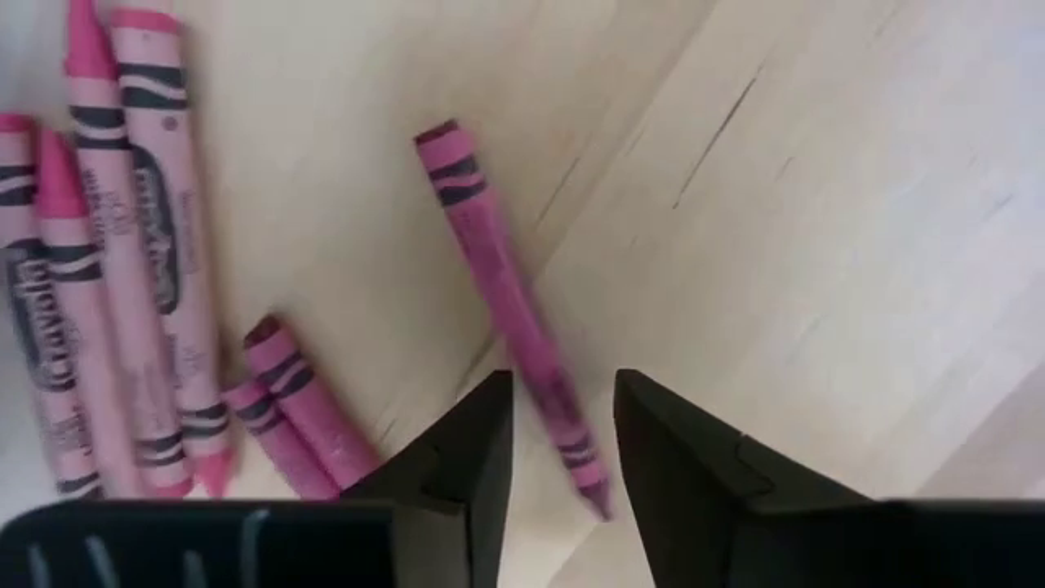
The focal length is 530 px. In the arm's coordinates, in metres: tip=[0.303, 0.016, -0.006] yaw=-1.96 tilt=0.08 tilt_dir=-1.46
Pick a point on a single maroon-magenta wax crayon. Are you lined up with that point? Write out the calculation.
Single maroon-magenta wax crayon: pixel (508, 319)
Going straight down, the gripper lands at: (570, 383)
Error right in the image ≈ -0.013 m
Error up in the image ≈ 0.015 m
Image right, in the arm's axes = (cos(yaw), sin(yaw)) = (cos(-1.96), sin(-1.96)) = (-0.379, -0.925)
Image up, in the arm's axes = (-sin(yaw), cos(yaw)) = (0.925, -0.379)
Move = error right * image right + error up * image up = -0.013 * (-0.379, -0.925) + 0.015 * (0.925, -0.379) = (0.019, 0.006) m
Target = tip + move = (0.303, 0.016) + (0.019, 0.006) = (0.322, 0.022) m
Length of the move = sqrt(0.019^2 + 0.006^2) = 0.01992 m
Lined up (within 0.02 m)? 0.01992 < 0.02, so yes
